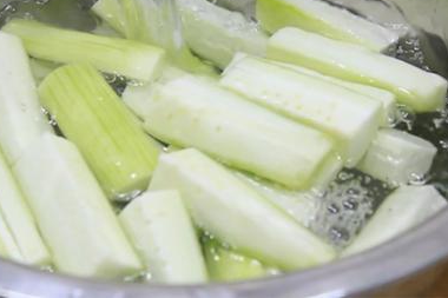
- gripper aperture needed for the green vegetable stick near [235, 130]?
- 2.1 centimeters
- Checking: how far is the green vegetable stick near [235, 130] from my camera right now?
- 50.4 centimeters
